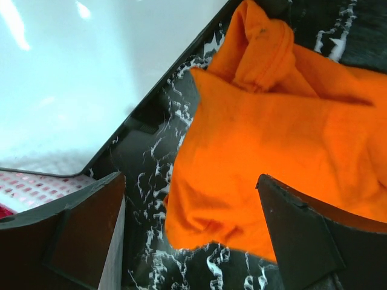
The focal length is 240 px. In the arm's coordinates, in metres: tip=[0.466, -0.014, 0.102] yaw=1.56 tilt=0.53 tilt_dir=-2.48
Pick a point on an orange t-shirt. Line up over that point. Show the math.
Orange t-shirt: at (272, 146)
Going straight down, the gripper lands at: (213, 145)
Error right in the picture ≈ 0.046 m
Error up in the picture ≈ 0.004 m
Picture right, in the arm's axes = (cos(yaw), sin(yaw)) = (cos(1.56), sin(1.56)) = (0.011, 1.000)
Picture up, in the arm's axes = (-sin(yaw), cos(yaw)) = (-1.000, 0.011)
Move = error right × picture right + error up × picture up = 0.046 × (0.011, 1.000) + 0.004 × (-1.000, 0.011) = (-0.003, 0.046) m
Target = tip + move = (0.466, -0.014) + (-0.003, 0.046) = (0.463, 0.032) m
Length of the move = √((-0.003)² + 0.046²) = 0.046 m
Lined up before moving (within 0.02 m)? 0.046 ≥ 0.02, so no
